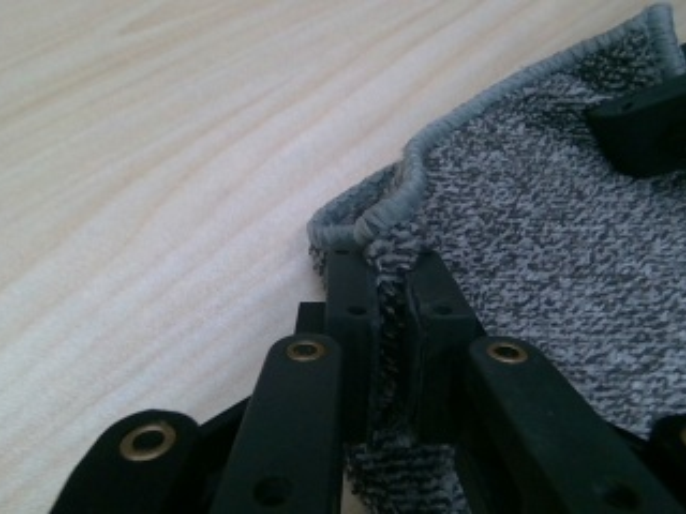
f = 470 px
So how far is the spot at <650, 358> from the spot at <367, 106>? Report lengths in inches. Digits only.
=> 4.2
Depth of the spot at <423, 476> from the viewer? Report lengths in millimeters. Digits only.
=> 82
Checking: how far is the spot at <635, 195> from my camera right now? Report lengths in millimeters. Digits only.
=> 117
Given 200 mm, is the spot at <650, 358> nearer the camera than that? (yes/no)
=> yes
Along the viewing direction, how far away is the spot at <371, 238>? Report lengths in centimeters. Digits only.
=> 9.4
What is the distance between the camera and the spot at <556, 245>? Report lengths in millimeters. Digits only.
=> 107
